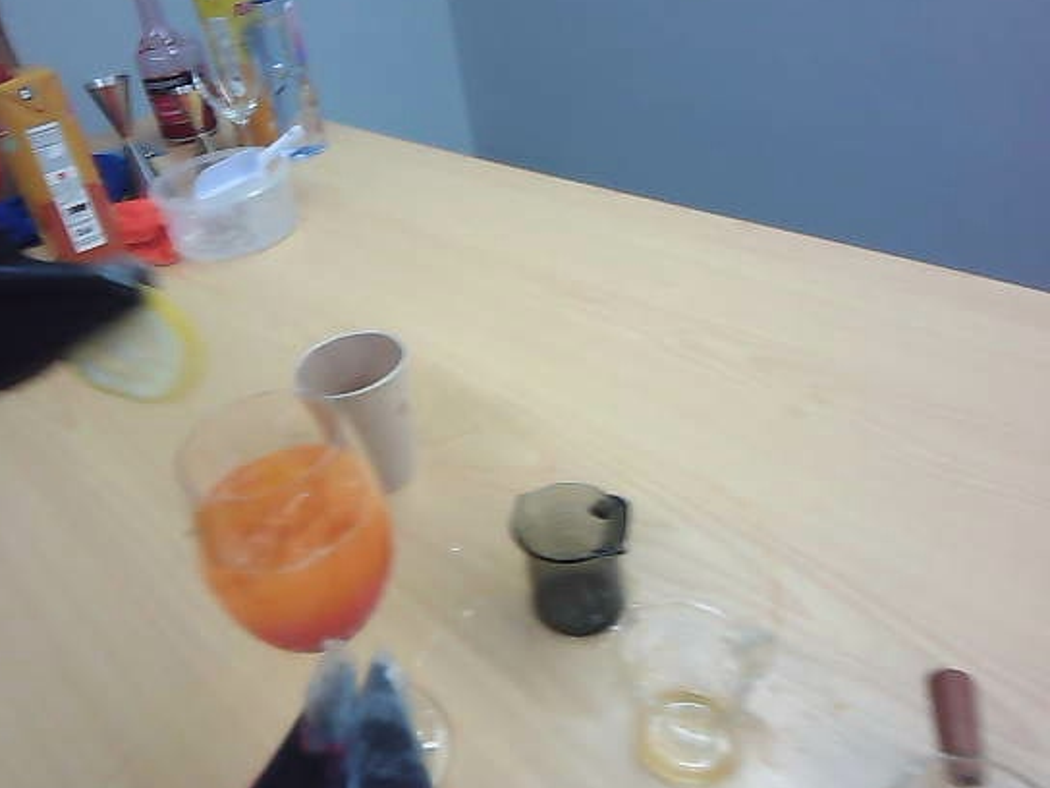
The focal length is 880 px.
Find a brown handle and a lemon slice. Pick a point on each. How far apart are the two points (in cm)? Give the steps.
Brown handle: at (954, 694), depth ≈ 36.2 cm
Lemon slice: at (147, 356), depth ≈ 30.9 cm
Gap in the image plane ≈ 34.4 cm
Depth gap = 36.2 − 30.9 = 5.3 cm
Total distance = √(gap in the image plane² + depth gap²) = √(34.4² + 5.3²) = 34.8 cm
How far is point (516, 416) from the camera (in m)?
0.64
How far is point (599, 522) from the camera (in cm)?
47.9
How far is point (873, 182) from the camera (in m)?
1.64
